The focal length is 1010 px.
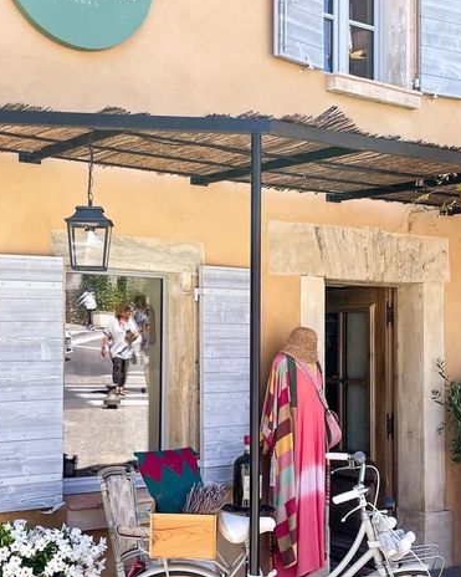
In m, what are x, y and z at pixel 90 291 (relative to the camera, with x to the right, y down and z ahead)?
(-0.78, 0.02, 5.68)

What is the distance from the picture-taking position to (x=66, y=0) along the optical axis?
529 centimetres

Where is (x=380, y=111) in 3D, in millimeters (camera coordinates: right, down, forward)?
(972, -1140, 6571)

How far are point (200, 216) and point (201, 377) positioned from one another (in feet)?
3.02

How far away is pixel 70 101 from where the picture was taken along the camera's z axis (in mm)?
5312

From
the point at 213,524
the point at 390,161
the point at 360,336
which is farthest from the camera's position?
the point at 360,336

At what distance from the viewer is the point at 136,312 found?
585 cm

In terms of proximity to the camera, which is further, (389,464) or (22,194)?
(389,464)

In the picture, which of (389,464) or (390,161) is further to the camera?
(389,464)

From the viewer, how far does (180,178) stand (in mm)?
5772

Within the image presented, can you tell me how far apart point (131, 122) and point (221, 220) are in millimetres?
1944

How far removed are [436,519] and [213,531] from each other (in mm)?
2870

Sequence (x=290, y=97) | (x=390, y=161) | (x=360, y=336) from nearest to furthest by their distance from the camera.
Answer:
(x=390, y=161) → (x=290, y=97) → (x=360, y=336)

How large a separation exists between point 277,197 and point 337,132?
1.85 m

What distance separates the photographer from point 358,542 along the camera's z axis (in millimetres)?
4404

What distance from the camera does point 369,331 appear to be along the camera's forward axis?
7332 millimetres

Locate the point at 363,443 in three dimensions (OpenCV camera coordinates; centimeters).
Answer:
(100, 116, 752)

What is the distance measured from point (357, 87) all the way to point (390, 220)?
92 cm

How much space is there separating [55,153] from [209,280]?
1208 millimetres

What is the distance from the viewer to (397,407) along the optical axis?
7.07 meters

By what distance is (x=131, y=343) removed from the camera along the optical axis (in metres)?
5.84

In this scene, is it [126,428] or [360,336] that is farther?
[360,336]

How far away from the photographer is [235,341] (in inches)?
233
